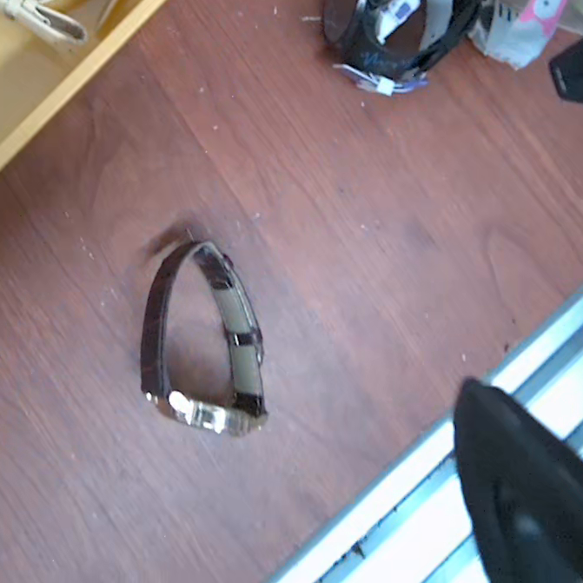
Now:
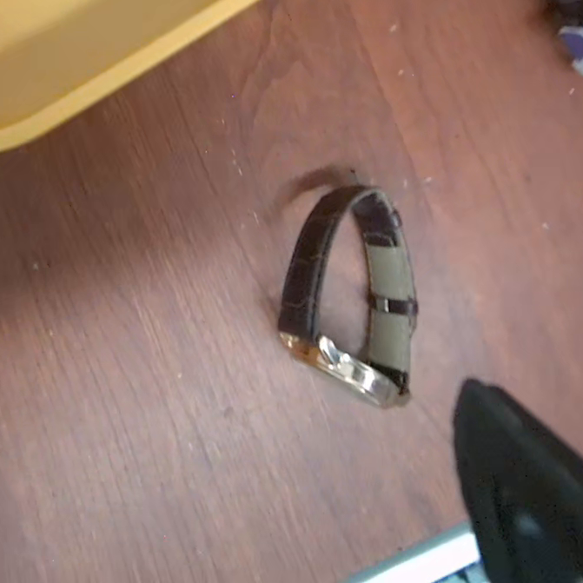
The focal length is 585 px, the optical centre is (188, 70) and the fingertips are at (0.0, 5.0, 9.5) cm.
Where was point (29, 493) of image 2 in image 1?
out of view
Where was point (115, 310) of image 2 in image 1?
[2, 415]
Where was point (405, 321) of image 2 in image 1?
[253, 350]
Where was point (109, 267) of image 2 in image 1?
out of view
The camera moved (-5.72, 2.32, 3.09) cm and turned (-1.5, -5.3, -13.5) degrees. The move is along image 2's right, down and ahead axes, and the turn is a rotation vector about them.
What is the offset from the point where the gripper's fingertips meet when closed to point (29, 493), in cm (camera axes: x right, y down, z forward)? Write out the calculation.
Same point in image 1: out of view, so can't triangulate
Depth by eye ≈ 21.9 cm
Right of the camera ≈ -6.0 cm
Down from the camera ≈ 14.8 cm
Offset = (right, down, depth) − fingertips = (-6.0, 14.8, 21.9) − (0.0, 5.0, 9.5) = (-6.0, 9.8, 12.4) cm
Between the fingers? no
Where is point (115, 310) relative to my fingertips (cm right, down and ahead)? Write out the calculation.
Same point in image 1: (2, 415)
Lens distortion: small
Without the rotation = (2, 415) rotated by (1.5, 5.3, 13.5) degrees = (-8, 341)
Shift in x = -8 − 115 = -123 px
Pixels from centre = -8 − 188 = -196 px
Depth = (focal length × move right − pixels from centre × move ahead) ÷ shift = (585 × (-5.72) − (-196) × 3.09) ÷ (-123) = (-3346.2 − (-605.64)) ÷ (-123) = -2740.56 ÷ (-123) = 22.3 cm
Right of the camera ≈ -2.8 cm
Down from the camera ≈ 8.6 cm
Offset = (right, down, depth) − fingertips = (-2.8, 8.6, 22.3) − (0.0, 5.0, 9.5) = (-2.8, 3.6, 12.8) cm
Between the fingers? no
